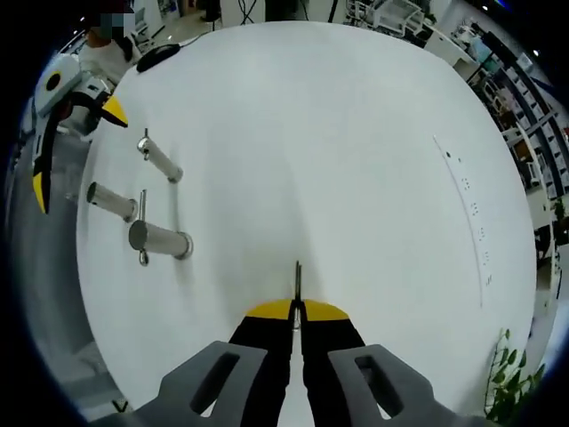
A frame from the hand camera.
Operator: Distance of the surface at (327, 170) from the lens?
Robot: About 7.1 inches.
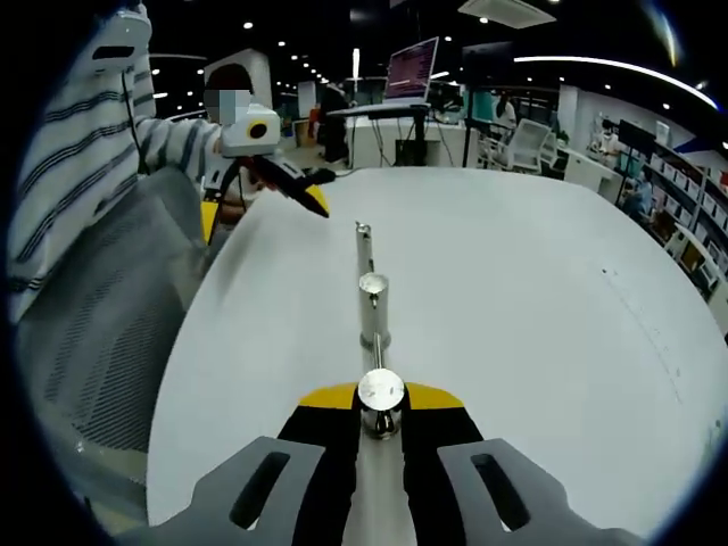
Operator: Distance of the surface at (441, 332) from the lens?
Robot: About 7.9 inches.
